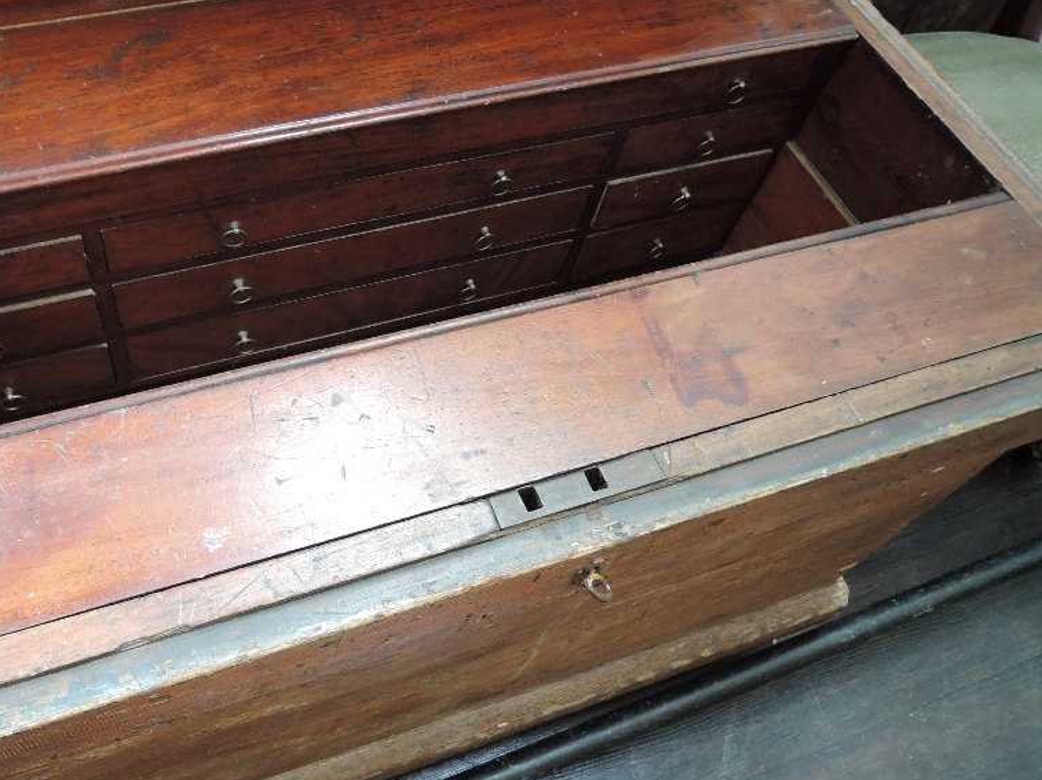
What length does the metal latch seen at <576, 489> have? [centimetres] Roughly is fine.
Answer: Approximately 10 cm
